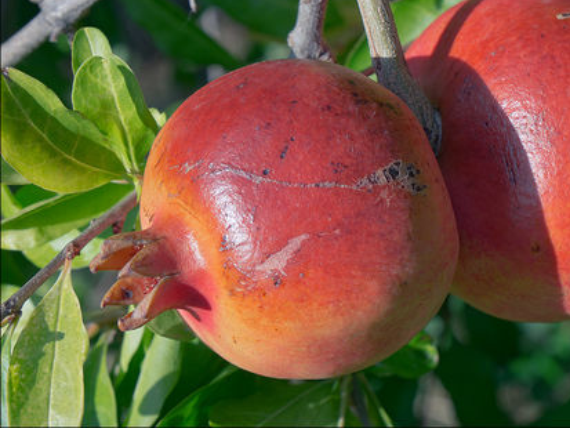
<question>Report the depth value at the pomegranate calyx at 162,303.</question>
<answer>From the viewpoint of this photo, the pomegranate calyx at 162,303 is 29 centimetres away.</answer>
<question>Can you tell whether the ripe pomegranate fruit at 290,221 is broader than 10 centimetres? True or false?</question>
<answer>false</answer>
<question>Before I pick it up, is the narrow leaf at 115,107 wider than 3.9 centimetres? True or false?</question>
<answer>false</answer>
